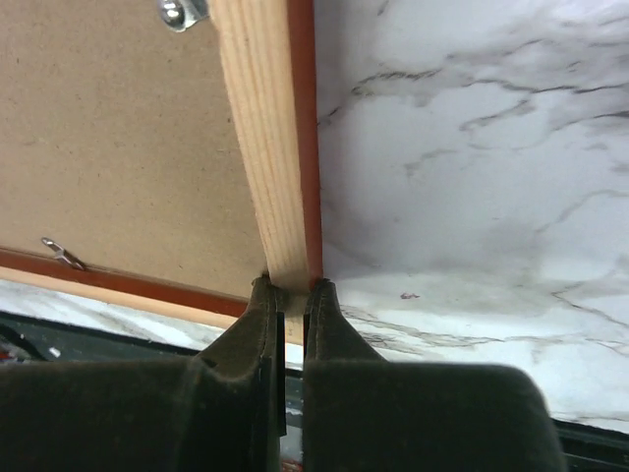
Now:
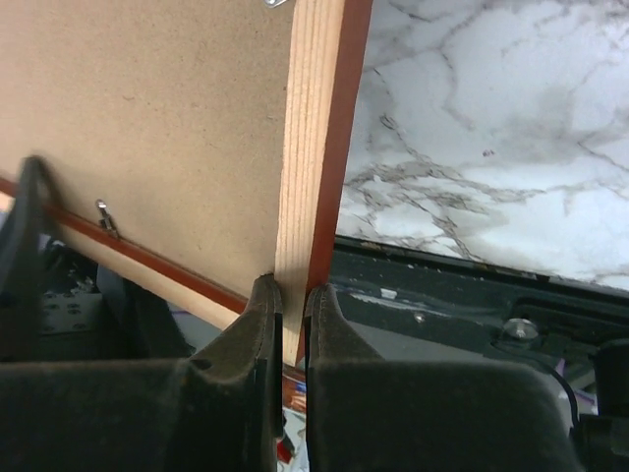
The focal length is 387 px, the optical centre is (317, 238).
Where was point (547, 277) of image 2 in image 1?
hidden
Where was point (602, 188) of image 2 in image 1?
[591, 343]
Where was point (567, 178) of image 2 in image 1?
[536, 329]
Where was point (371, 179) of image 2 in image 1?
hidden
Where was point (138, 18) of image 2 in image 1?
out of view
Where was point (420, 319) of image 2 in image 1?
hidden
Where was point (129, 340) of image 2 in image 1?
out of view
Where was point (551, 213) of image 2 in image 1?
[513, 361]
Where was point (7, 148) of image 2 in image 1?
out of view
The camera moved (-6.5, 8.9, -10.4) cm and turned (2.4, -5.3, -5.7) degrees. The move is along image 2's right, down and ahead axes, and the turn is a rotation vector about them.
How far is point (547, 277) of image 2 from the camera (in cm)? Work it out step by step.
Match in image 1: hidden, so can't triangulate
Estimated depth ≈ 31.2 cm
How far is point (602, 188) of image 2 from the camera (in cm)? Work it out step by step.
Match in image 1: (591, 343)
Lens distortion: small
With the camera's turn undone = (591, 343) rotated by (-2.4, 5.3, 5.7) degrees = (639, 400)
Disparity in y = 400 - 188 = 212 px
Pixels from centre = 400 - 238 = 162 px
Depth = (focal length · move down - pixels from centre · move ahead) / disparity = (387 · 8.9 - 162 · (-10.4)) / 212 = (3444.3 - (-1684.8)) / 212 = 5129.1 / 212 = 24.2 cm
